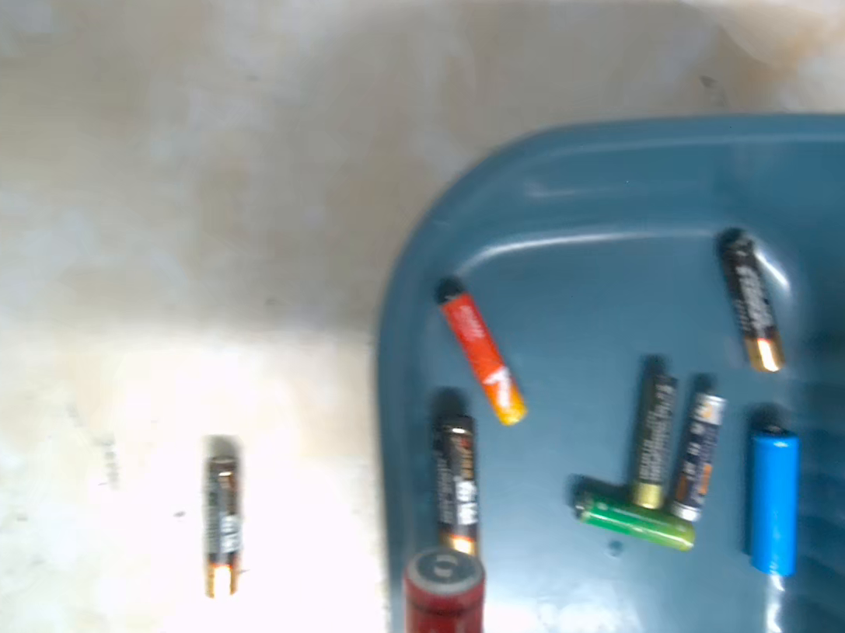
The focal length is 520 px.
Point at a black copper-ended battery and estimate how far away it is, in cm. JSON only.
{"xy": [741, 262], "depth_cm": 17.8}
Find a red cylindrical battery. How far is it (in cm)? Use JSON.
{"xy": [445, 575], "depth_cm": 8.0}
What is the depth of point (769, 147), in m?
0.12
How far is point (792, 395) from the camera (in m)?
0.19
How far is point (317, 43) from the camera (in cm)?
16.1
